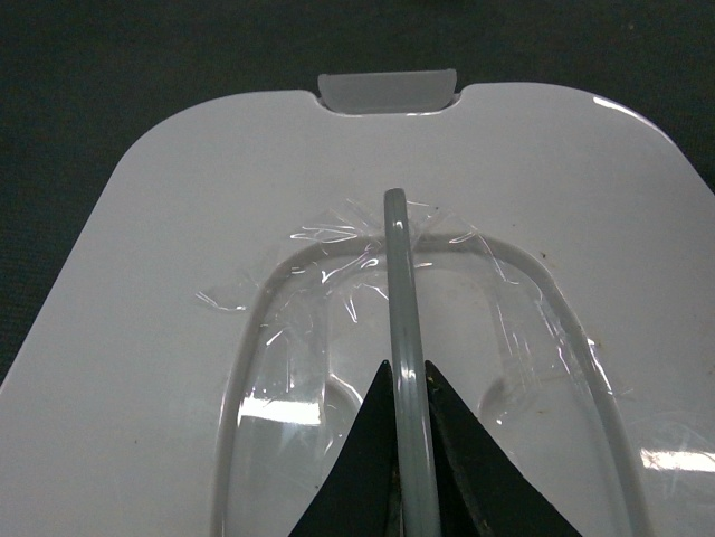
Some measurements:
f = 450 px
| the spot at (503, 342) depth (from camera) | 5 in |
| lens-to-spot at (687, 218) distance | 6 in |
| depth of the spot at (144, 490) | 4 in |
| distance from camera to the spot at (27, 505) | 4 in |
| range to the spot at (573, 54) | 8 in |
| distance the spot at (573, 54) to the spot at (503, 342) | 6 in |
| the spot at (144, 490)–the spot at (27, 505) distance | 1 in |
